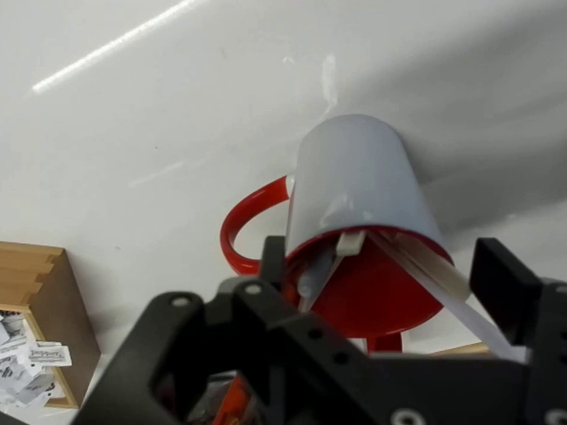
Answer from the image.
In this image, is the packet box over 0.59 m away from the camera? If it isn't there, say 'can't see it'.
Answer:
Nope
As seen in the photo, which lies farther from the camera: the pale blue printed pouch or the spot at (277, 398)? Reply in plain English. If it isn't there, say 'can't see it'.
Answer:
can't see it
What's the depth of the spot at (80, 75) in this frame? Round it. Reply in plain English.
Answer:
Looks like 0.26 m.
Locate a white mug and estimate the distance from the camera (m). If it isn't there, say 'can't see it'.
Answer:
(357, 170), 0.21 m
